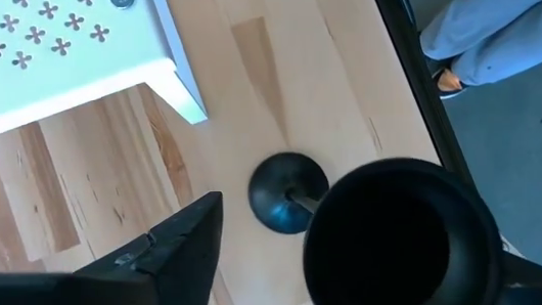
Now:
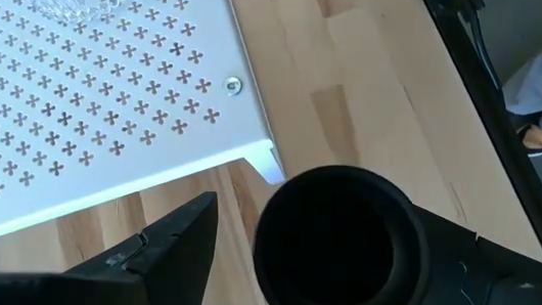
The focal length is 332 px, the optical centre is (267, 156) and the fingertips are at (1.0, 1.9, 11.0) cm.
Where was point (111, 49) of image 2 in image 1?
out of view
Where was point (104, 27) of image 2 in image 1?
out of view
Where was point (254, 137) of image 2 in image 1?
[151, 57]
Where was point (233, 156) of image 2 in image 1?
[133, 81]
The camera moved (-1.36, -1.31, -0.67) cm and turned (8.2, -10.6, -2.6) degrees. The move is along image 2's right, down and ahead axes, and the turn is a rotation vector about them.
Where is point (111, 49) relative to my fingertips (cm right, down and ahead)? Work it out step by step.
Match in image 1: out of view, so can't triangulate
Depth ~ 17.0 cm
Right of the camera = (x - centre x) * depth / focal length = (111 - 267) * 17.0 / 332 = -8.0 cm
Down from the camera = (y - centre y) * depth / focal length = (49 - 156) * 17.0 / 332 = -5.5 cm
Offset = (right, down, depth) - fingertips = (-8.0, -5.5, 17.0) - (1.0, 1.9, 11.0) = (-9.0, -7.4, 6.0) cm
Would the fingertips close on that exact spot? no
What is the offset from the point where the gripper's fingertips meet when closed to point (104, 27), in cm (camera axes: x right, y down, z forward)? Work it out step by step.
Match in image 1: out of view, so can't triangulate
Depth ~ 17.3 cm
Right of the camera = (x - centre x) * depth / focal length = (104 - 267) * 17.3 / 332 = -8.5 cm
Down from the camera = (y - centre y) * depth / focal length = (27 - 156) * 17.3 / 332 = -6.7 cm
Offset = (right, down, depth) - fingertips = (-8.5, -6.7, 17.3) - (1.0, 1.9, 11.0) = (-9.5, -8.6, 6.3) cm
Would the fingertips close on that exact spot? no
